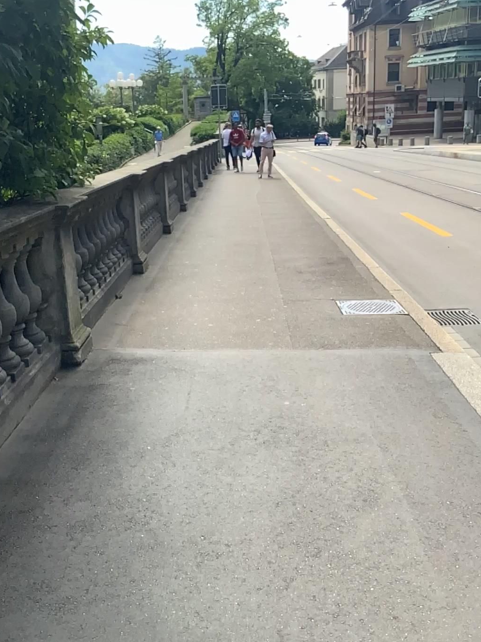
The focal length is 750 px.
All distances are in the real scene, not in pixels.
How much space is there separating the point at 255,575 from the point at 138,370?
222 cm

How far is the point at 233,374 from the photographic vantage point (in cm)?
456

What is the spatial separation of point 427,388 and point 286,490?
1501mm

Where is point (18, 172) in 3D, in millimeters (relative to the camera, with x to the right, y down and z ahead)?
(-1235, -825, 4112)

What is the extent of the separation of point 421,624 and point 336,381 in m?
2.20

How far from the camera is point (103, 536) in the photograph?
279 cm

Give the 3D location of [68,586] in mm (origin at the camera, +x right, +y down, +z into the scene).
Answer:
(-573, 880, 2488)

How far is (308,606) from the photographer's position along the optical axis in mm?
2409

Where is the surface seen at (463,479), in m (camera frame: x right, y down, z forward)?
(0.94, 0.67, 3.24)

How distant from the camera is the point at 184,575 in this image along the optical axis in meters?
2.56

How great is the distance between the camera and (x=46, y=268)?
4.41m

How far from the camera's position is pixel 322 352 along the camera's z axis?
4.95 m

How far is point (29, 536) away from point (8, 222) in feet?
5.12

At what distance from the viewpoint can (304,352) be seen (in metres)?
4.94

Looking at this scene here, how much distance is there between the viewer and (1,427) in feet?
11.6

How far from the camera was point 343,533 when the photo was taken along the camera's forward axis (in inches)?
112
